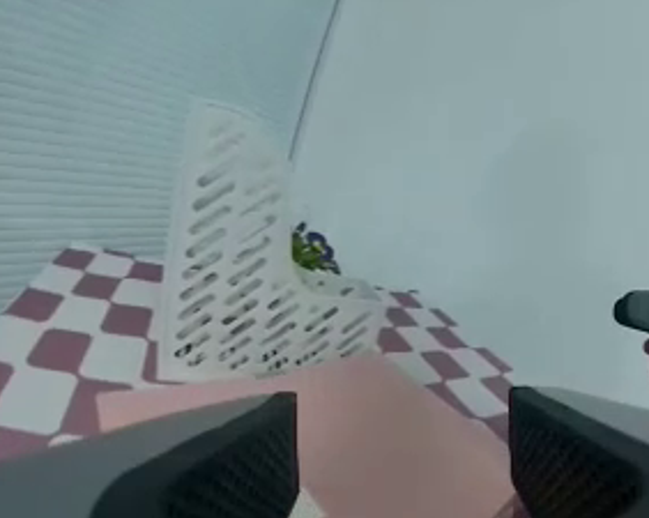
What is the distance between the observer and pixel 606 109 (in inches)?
27.23

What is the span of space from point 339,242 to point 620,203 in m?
0.888

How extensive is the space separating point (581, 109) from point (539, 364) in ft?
2.456

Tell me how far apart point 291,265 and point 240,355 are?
0.123m

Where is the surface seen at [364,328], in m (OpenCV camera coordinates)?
(0.049, 0.088, 0.437)

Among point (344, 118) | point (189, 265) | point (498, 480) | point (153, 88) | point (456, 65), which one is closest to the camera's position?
point (498, 480)

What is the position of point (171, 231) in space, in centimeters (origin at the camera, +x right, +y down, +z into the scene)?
(-15.2, -2.6, 34.2)

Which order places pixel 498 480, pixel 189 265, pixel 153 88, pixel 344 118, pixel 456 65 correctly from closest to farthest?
pixel 498 480
pixel 189 265
pixel 153 88
pixel 456 65
pixel 344 118

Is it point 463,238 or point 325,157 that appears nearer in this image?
point 463,238

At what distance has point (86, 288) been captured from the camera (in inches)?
20.51

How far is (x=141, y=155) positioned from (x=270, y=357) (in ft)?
1.837

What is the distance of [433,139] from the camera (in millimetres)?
994

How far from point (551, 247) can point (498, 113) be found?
0.424 m

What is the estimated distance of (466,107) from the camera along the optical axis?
927 mm

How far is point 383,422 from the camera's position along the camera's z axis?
0.329 m

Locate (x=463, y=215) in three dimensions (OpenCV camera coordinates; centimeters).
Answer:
(40.7, -12.7, 95.8)

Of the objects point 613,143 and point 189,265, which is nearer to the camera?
point 189,265

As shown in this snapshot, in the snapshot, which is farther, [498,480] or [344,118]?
[344,118]

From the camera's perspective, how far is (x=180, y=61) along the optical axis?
0.686m

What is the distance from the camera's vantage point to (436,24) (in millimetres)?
952

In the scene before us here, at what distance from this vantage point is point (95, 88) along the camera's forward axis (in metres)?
0.586

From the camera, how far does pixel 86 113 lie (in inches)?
23.40

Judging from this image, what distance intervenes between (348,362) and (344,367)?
0.041ft
